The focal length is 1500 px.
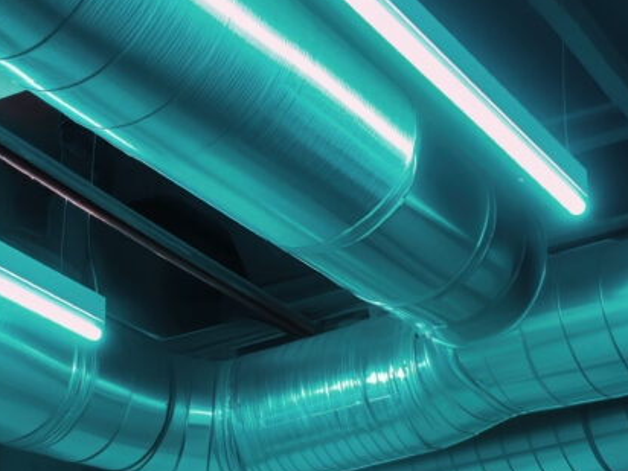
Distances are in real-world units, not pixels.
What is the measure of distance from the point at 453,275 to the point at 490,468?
2.64 m

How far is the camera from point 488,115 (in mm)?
4951

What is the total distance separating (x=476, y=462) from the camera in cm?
847

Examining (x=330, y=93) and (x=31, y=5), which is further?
(x=330, y=93)

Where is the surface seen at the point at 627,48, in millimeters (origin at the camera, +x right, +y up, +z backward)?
(1491, 891, -7214)

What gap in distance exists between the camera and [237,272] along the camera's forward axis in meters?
8.93

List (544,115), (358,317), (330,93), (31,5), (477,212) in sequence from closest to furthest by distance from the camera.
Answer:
(31,5) < (330,93) < (477,212) < (544,115) < (358,317)

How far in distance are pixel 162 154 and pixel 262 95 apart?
42 cm

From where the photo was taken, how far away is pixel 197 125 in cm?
497

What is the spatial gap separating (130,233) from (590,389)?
233 centimetres

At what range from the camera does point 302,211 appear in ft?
17.9

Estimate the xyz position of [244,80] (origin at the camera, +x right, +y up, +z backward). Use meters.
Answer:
(-0.23, 0.51, -4.92)

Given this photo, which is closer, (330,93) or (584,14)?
(330,93)

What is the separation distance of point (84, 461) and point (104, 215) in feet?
5.09

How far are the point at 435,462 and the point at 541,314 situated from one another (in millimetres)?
1903

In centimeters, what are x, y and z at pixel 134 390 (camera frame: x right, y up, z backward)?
(-93, -81, -779)

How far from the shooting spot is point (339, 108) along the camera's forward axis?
5242 mm

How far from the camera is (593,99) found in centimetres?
770

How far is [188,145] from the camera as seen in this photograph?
505cm

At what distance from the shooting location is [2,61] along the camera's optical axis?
4634 mm

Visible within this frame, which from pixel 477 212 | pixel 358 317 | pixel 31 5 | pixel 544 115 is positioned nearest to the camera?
pixel 31 5

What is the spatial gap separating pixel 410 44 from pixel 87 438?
12.5 feet
